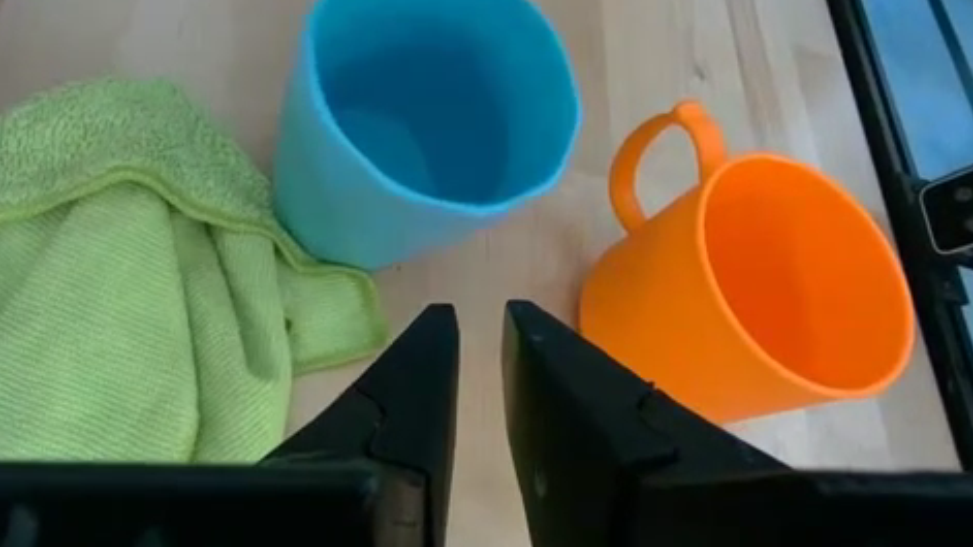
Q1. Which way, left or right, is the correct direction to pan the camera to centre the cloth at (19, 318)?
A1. left

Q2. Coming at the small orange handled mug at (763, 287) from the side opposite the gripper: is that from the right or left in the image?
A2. right

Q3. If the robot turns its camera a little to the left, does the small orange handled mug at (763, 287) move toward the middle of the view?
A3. no

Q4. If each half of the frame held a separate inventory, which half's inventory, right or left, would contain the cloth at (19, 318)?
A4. left

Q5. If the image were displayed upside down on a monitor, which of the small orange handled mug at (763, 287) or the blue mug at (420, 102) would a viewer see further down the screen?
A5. the blue mug

